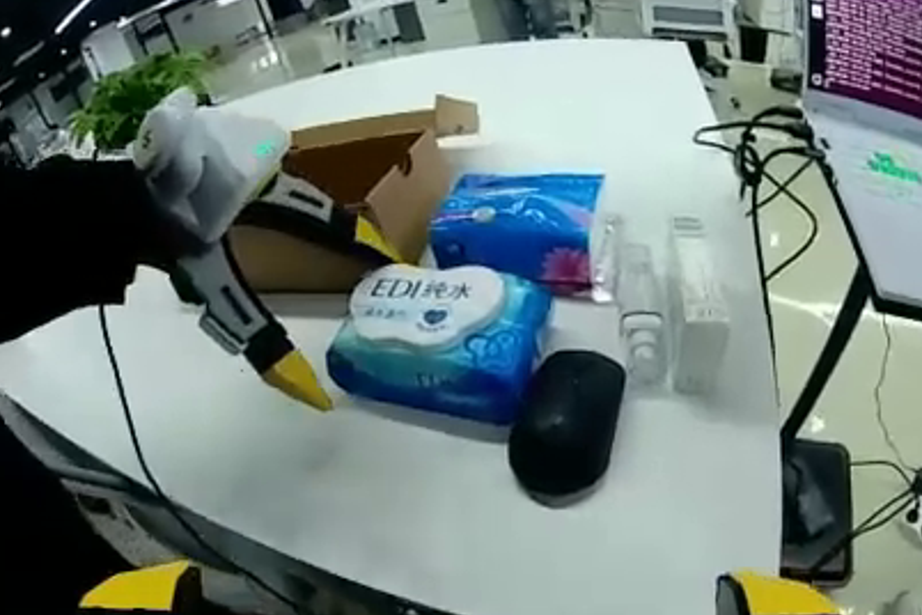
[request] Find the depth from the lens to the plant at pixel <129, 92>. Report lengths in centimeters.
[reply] 78.6 cm
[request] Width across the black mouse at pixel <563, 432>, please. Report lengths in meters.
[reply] 0.056 m
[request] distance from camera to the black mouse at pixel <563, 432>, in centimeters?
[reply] 26.1 cm
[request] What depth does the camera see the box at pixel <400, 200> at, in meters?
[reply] 0.407 m
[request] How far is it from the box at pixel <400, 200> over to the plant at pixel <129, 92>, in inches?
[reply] 35.1 in
